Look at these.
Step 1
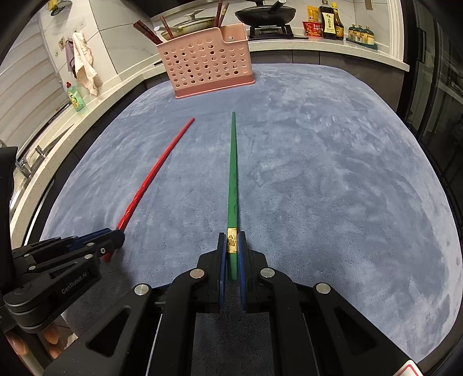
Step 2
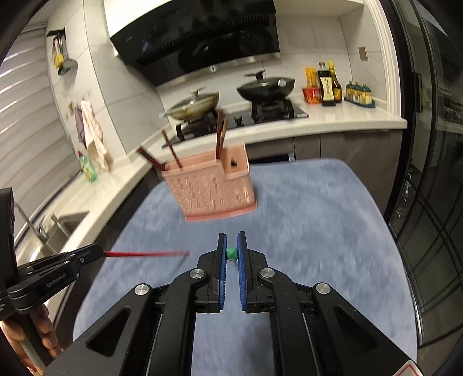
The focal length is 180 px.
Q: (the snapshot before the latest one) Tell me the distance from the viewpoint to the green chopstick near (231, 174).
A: 17.8 cm
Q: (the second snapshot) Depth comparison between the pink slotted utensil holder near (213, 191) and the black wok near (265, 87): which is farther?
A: The black wok
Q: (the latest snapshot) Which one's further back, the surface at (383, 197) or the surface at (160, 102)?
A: The surface at (160, 102)
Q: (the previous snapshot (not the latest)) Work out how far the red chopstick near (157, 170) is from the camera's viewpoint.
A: 20.9 cm
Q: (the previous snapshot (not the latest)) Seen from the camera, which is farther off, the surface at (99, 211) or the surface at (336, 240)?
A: The surface at (99, 211)
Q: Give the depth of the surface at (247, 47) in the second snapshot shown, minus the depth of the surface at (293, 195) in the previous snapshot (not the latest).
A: 65.6 cm
